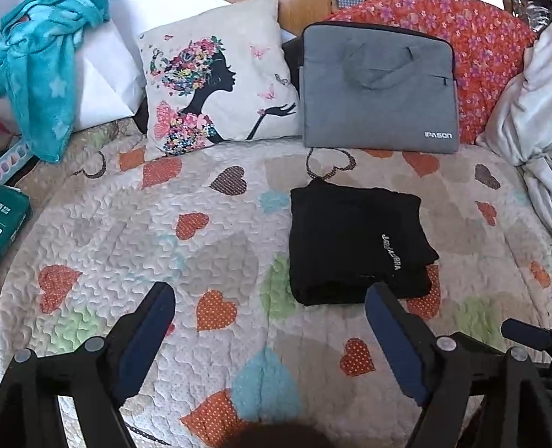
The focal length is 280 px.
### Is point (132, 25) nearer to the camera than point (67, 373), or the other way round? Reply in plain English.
Comparing how far point (67, 373) and point (132, 25) are from the camera, the nearer is point (67, 373).

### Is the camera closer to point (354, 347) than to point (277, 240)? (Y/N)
Y

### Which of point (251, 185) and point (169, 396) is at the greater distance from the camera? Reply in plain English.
Comparing point (251, 185) with point (169, 396), the object at greater depth is point (251, 185).

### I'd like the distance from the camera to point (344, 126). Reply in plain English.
The photo places point (344, 126) at a depth of 56.6 centimeters.

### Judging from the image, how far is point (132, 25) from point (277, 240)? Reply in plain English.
Measured in 3D, the distance from point (132, 25) to point (277, 240) is 78.2 centimeters.

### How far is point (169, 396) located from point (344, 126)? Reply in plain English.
Going straight from point (169, 396) to point (344, 126) covers 57.7 centimeters.

